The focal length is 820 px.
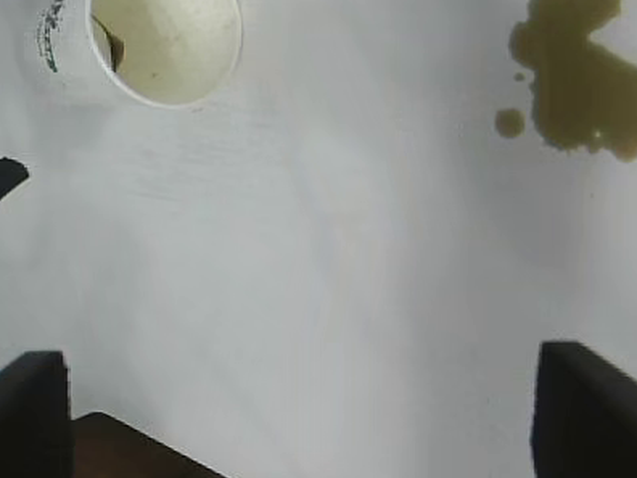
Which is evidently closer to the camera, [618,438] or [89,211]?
[618,438]

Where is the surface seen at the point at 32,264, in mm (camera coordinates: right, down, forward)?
(-183, 17, 526)

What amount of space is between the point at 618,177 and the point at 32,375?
24.7 centimetres

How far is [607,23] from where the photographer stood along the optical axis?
0.294m

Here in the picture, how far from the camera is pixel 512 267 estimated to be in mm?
334

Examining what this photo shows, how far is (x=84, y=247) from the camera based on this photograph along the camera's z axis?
19.37 inches

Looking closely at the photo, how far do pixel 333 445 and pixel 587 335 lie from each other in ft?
0.463

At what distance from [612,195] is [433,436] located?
0.134m

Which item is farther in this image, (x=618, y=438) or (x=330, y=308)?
(x=330, y=308)

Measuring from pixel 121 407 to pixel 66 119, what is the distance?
176 millimetres

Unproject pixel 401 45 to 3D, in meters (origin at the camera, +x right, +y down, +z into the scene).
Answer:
(0.035, -0.081, 0.343)

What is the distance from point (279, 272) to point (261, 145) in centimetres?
6.3

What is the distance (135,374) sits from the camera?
1.591ft

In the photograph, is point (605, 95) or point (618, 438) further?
point (605, 95)

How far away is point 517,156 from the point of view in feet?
1.062

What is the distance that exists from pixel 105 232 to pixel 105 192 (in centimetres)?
2.4

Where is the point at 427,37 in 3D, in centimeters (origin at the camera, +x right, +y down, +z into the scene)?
(4.4, -8.2, 33.6)

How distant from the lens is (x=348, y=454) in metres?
0.401

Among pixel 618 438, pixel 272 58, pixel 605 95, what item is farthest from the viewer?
pixel 272 58

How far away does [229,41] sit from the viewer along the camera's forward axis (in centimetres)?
39.6

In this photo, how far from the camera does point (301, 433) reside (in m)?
0.416

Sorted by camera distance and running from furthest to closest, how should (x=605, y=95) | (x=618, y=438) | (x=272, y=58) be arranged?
(x=272, y=58) → (x=605, y=95) → (x=618, y=438)

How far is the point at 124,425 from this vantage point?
20.22 inches
